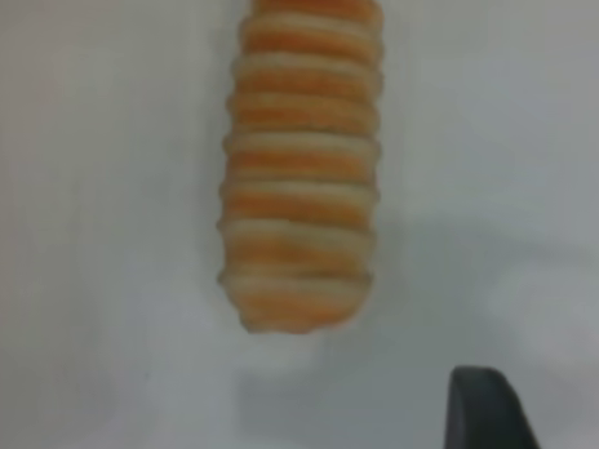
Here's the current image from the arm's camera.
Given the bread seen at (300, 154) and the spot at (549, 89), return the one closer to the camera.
the bread seen at (300, 154)
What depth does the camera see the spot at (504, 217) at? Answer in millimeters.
approximately 348 millimeters
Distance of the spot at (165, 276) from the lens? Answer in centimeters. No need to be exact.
approximately 34 centimeters
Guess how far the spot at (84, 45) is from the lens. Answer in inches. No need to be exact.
approximately 14 inches
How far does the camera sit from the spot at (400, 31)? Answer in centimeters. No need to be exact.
approximately 35 centimeters
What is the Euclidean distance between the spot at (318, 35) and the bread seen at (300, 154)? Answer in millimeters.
approximately 48 millimeters
